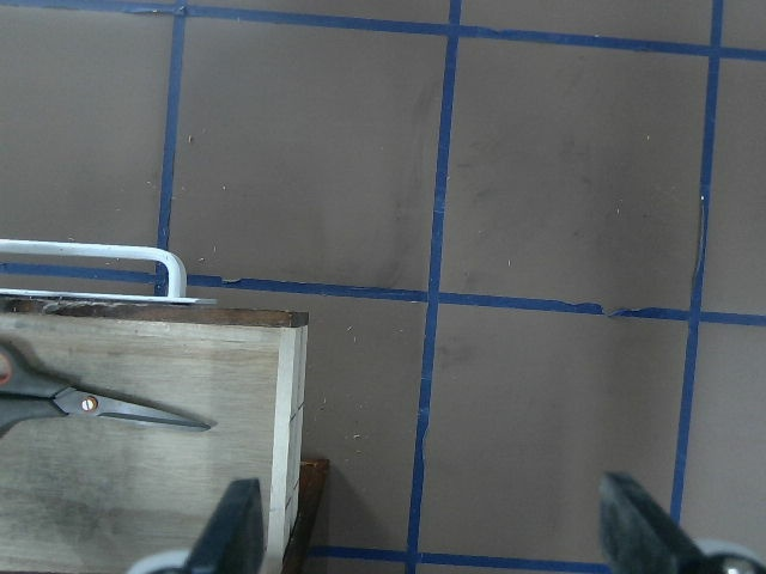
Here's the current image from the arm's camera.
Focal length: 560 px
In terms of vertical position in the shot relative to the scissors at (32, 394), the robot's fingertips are further down.
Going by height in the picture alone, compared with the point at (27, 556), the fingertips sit higher.
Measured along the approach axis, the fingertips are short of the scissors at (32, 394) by 0.20m.
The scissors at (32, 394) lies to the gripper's left.
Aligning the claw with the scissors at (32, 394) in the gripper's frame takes 0.25m left and 0.03m down.
